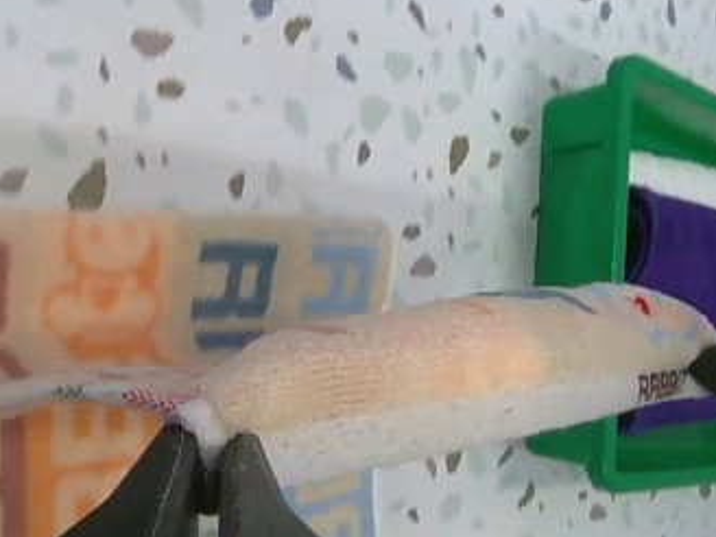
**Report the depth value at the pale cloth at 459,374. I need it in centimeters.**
21.1 cm

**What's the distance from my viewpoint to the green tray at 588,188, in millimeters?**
510 mm

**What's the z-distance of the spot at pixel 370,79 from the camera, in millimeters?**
447 mm

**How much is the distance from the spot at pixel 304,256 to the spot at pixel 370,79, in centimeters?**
10.4 cm

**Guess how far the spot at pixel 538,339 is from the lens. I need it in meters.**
0.244 m

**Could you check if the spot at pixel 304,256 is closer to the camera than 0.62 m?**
Yes

